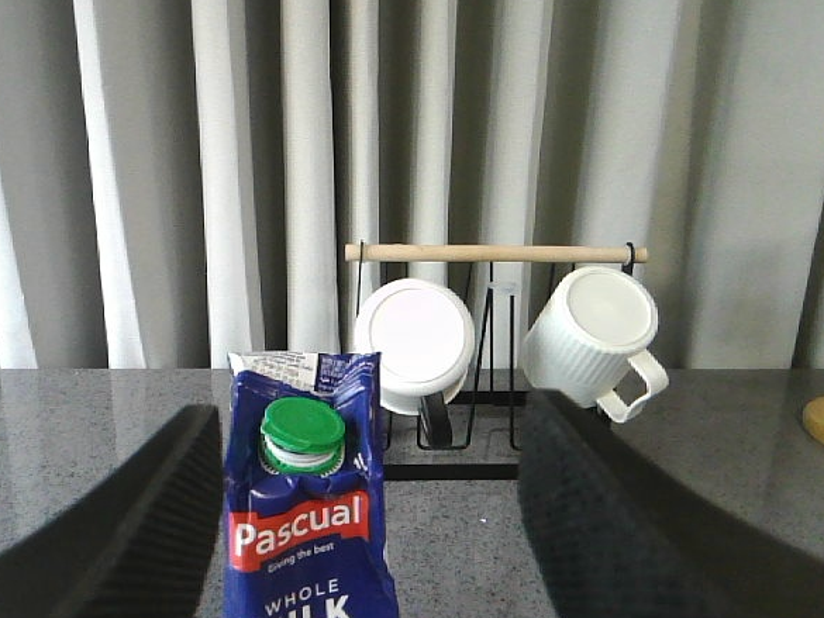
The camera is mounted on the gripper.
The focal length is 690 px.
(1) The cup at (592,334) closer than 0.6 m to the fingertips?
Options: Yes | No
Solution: Yes
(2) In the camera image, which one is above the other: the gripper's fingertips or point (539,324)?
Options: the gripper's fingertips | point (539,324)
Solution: point (539,324)
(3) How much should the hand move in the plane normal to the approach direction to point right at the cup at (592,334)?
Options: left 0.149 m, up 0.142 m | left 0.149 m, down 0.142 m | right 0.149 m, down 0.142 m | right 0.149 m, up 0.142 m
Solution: right 0.149 m, down 0.142 m
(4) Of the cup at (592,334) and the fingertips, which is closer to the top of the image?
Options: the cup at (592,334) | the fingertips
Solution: the cup at (592,334)
